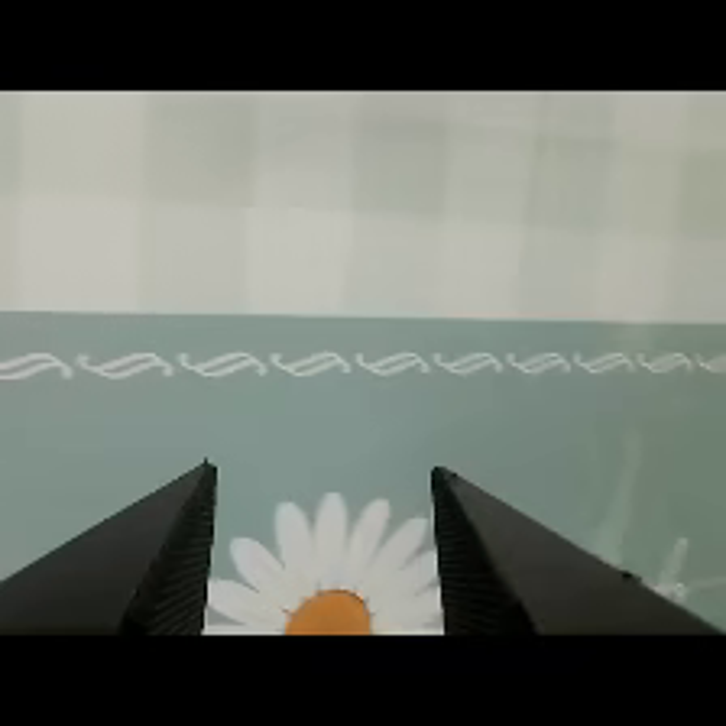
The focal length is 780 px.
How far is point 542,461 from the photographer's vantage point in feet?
1.158

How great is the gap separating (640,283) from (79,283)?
0.801 feet

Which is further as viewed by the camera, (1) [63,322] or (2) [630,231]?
(2) [630,231]

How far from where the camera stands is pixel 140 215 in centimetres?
27.5

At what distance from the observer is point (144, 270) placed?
0.278m

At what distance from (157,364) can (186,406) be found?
0.019m

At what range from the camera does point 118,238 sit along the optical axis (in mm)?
273

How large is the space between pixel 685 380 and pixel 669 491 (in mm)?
55

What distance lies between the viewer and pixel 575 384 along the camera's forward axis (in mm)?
353

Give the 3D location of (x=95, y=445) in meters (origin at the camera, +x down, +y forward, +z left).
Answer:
(0.025, 0.281, 0.087)

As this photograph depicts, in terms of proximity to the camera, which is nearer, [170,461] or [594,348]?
[170,461]

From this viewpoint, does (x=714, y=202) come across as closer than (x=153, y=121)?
No

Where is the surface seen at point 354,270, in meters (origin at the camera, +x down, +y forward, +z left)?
(-0.041, 0.306, -0.007)

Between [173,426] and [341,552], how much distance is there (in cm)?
9.0

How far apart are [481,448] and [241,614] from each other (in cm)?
12.3

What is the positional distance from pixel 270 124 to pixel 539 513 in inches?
8.16

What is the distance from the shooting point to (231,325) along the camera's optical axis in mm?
292

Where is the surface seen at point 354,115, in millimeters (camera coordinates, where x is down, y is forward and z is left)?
(-100, 296, -6)

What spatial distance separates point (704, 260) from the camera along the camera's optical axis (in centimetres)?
36.8

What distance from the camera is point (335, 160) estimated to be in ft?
0.973

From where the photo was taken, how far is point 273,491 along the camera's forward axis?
1.011 ft
